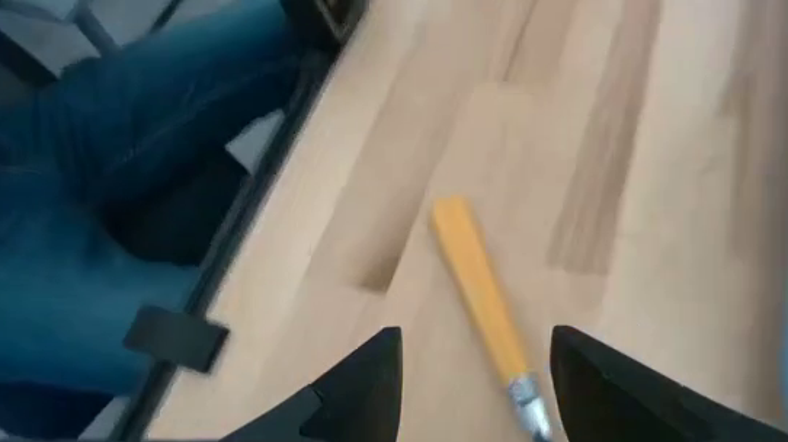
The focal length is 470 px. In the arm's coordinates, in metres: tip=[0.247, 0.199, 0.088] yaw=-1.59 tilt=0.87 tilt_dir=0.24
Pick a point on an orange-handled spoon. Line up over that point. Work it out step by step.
Orange-handled spoon: pixel (493, 327)
Going straight down, the gripper lands at: (518, 407)
Offset right in the picture ~ -0.008 m
Offset up in the picture ~ 0.032 m
Picture right, in the arm's axes = (cos(yaw), sin(yaw)) = (cos(-1.59), sin(-1.59)) = (-0.019, -1.000)
Picture up, in the arm's axes = (-sin(yaw), cos(yaw)) = (1.000, -0.019)
Move = offset right * picture right + offset up * picture up = -0.008 * (-0.019, -1.000) + 0.032 * (1.000, -0.019) = (0.032, 0.007) m
Target = tip + move = (0.247, 0.199) + (0.032, 0.007) = (0.279, 0.206) m
Distance to move = sqrt(0.032**2 + 0.007**2) = 0.033 m
Lined up already (within 0.02 m)? 0.033 >= 0.02, so no
